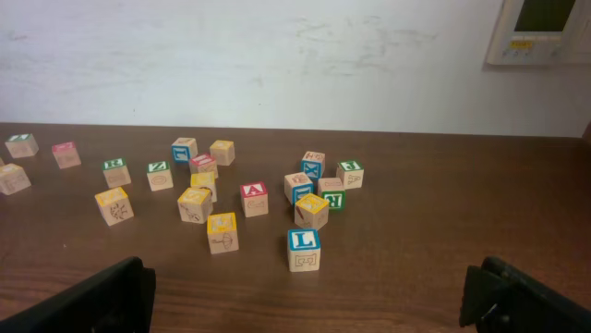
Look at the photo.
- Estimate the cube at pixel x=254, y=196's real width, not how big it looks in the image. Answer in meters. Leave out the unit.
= 0.032
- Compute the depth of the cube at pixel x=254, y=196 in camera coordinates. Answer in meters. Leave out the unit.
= 0.370
